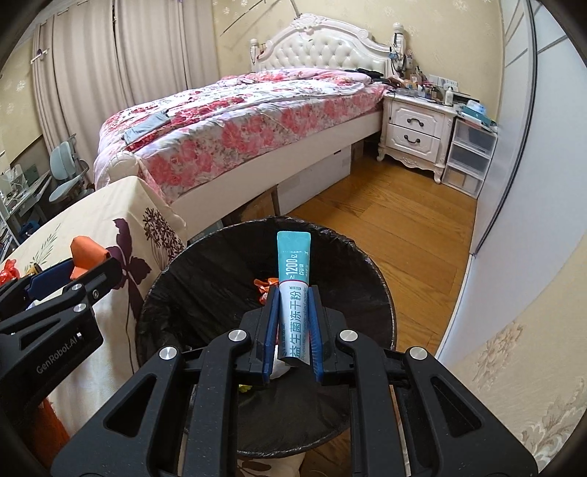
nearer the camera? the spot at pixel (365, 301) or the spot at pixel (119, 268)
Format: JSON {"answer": "spot at pixel (119, 268)"}
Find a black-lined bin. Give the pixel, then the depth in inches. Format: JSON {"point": [206, 279], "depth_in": 11.1}
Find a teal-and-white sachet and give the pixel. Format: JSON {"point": [294, 272]}
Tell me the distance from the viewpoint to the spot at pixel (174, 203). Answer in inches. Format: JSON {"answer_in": 25.6}
